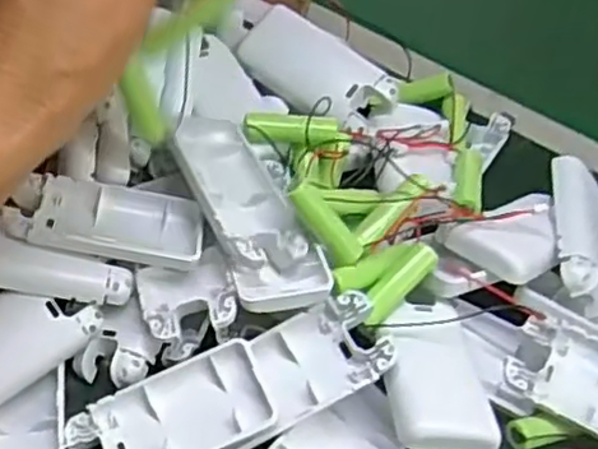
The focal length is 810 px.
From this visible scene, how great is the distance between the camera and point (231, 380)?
1.223ft

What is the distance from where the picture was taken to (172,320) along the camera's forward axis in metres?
0.377

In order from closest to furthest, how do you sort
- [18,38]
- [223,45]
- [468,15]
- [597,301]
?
[18,38] < [597,301] < [223,45] < [468,15]

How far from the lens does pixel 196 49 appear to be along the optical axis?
1.486 feet

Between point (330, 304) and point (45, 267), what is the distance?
0.446ft

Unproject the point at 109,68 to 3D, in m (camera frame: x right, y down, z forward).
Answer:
(-0.068, -0.056, 0.286)

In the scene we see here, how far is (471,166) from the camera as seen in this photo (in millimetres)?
458

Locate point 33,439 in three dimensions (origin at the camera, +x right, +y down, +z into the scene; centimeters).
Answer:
(-12.5, 10.1, 36.5)

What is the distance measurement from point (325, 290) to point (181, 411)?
8.7cm

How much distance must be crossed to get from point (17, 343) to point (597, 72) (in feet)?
1.915

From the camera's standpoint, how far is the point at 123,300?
38.0 cm

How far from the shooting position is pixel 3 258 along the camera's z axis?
360 mm

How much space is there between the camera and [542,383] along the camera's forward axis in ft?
1.311

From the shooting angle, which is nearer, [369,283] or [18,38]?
[18,38]

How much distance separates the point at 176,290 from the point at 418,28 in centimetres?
56.1

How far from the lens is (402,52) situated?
51.4 cm

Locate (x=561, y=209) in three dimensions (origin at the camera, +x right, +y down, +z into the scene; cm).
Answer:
(13.3, -0.7, 44.0)

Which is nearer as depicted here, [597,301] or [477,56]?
[597,301]

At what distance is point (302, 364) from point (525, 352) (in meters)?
0.115

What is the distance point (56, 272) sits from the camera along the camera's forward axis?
0.368 m

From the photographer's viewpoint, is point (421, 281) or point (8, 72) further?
point (421, 281)

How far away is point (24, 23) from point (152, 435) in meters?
0.198

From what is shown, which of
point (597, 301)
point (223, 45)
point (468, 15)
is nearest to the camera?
point (597, 301)
